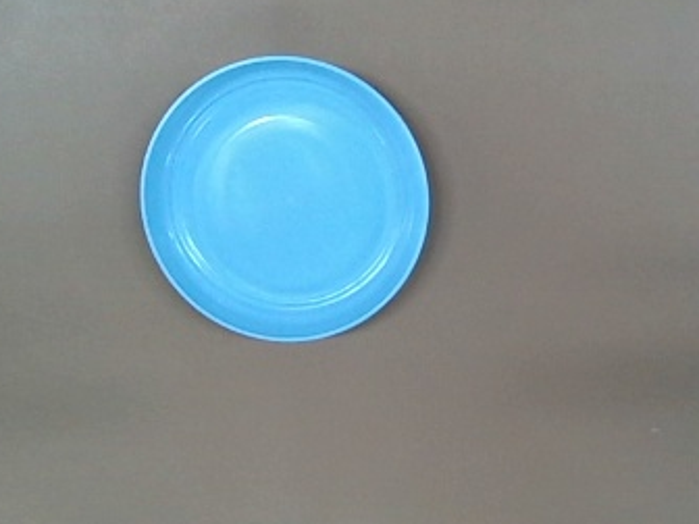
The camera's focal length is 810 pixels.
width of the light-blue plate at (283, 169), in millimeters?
It measures about 197 millimeters.
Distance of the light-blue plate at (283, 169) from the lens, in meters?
Approximately 0.564 meters.
